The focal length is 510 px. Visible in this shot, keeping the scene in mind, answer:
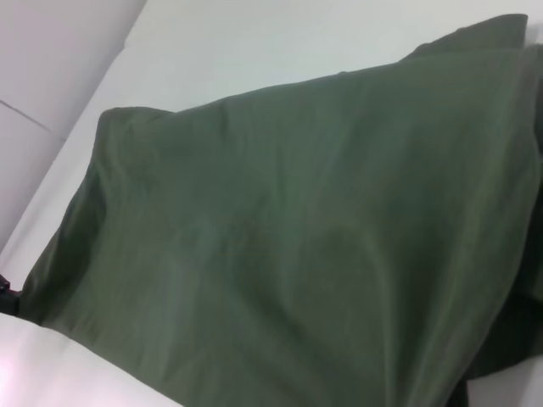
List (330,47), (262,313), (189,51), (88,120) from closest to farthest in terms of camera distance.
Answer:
(262,313)
(330,47)
(189,51)
(88,120)

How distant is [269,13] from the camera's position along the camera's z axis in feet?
1.831

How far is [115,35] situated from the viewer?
1077mm

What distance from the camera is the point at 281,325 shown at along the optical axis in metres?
0.296

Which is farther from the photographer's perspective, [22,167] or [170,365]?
[22,167]

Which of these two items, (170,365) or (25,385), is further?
(25,385)

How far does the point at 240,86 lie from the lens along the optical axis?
0.521 meters

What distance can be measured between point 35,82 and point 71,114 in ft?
0.280

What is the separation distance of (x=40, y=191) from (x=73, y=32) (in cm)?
32.7

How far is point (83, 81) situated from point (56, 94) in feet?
0.199

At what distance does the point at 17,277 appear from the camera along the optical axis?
0.769 meters

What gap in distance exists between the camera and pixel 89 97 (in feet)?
3.446

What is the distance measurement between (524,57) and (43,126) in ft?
3.099

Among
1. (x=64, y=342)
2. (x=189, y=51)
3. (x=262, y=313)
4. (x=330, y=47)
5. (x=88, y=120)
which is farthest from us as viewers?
(x=88, y=120)

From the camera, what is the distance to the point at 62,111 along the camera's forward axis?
1.021 meters

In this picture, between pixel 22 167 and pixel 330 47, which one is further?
pixel 22 167

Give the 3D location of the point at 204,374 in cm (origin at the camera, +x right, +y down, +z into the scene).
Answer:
(-4.5, 10.5, 32.4)

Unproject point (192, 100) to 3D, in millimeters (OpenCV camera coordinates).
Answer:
(-98, -124, 600)

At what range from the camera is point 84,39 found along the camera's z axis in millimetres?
1038

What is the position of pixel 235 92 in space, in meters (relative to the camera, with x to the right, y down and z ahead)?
(-0.041, -0.115, 0.522)

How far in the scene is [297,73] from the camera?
44.8 centimetres

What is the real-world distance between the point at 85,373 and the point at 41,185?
58.4cm

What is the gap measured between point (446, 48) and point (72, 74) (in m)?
0.897
